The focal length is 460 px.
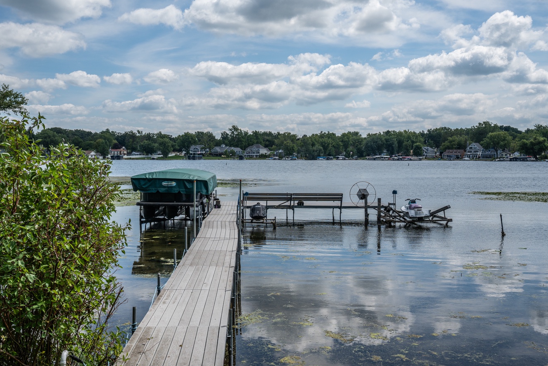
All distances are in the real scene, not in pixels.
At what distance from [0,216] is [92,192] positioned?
1.24 m

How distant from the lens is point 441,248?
20729 millimetres

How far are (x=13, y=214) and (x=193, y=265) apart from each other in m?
7.24

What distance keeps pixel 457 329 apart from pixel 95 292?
8.04m

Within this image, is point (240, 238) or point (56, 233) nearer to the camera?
point (56, 233)

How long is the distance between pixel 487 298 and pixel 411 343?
4469 millimetres

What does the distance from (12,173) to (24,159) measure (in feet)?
0.82

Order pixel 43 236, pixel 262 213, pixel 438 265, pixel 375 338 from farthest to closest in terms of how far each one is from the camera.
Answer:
pixel 262 213 → pixel 438 265 → pixel 375 338 → pixel 43 236

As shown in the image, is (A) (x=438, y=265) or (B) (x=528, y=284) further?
(A) (x=438, y=265)

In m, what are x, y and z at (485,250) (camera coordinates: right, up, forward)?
(8.99, -2.89, 20.03)

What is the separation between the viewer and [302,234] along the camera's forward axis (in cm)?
2442

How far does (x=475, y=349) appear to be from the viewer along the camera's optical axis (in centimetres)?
945

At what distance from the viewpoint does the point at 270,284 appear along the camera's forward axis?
14.1 m

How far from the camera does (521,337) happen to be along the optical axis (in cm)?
1009

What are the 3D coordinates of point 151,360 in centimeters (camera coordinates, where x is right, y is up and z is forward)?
(-183, -263, 673)

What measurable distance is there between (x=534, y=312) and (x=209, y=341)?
342 inches

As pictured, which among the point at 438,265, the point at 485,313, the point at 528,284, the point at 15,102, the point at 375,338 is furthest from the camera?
the point at 15,102

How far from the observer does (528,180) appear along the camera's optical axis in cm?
7318

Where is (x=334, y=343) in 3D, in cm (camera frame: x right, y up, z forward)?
(125, -331, 947)

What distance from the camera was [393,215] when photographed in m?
27.9

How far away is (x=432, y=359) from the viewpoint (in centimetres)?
891

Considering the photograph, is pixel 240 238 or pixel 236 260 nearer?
pixel 236 260

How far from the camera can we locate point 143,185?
74.5 feet
